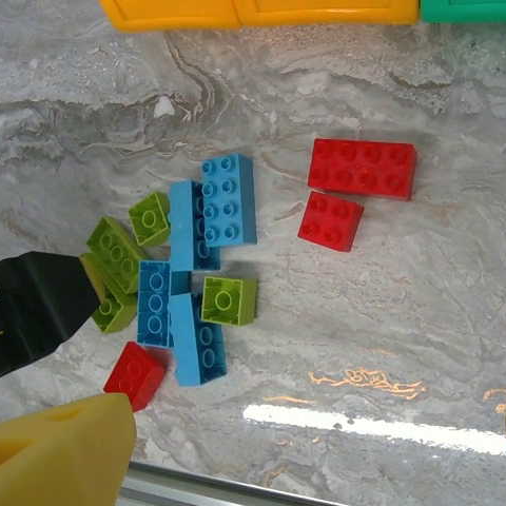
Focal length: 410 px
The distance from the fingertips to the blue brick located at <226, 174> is 22.6 cm.
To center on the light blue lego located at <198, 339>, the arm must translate left.
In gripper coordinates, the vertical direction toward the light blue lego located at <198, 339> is down.
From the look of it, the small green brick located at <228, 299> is 29.2 cm from the camera.
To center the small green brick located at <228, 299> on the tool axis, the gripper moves 6.2 cm to the left and 8.2 cm down.
